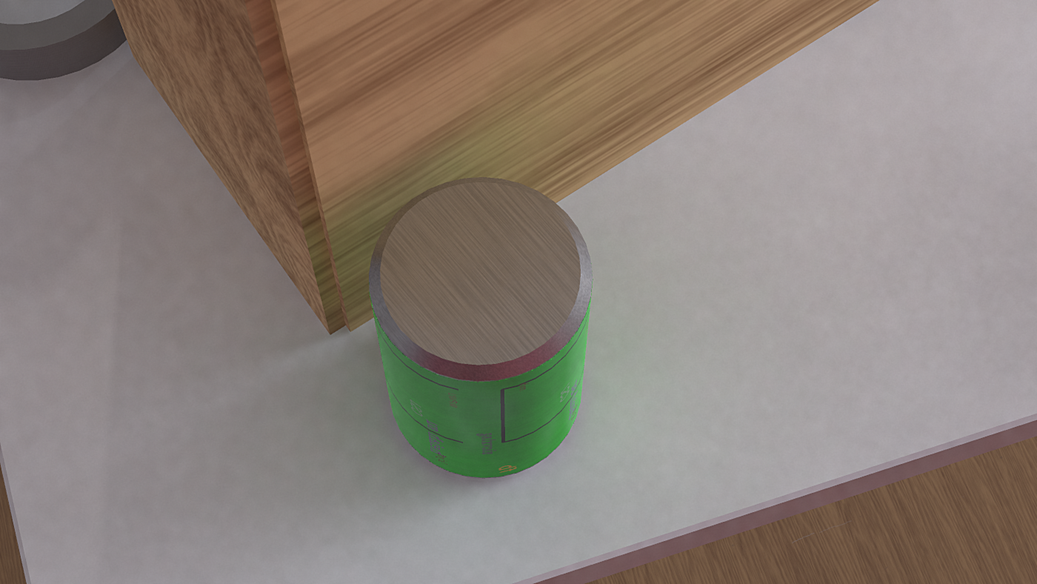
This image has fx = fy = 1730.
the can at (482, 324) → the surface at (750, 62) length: 21.0 centimeters.
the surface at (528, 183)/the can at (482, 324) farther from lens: The surface at (528, 183).
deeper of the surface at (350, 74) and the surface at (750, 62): The surface at (750, 62).
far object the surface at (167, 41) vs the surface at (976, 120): The surface at (976, 120).
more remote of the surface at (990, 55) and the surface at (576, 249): The surface at (990, 55).
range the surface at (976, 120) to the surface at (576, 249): 23.2 centimeters.
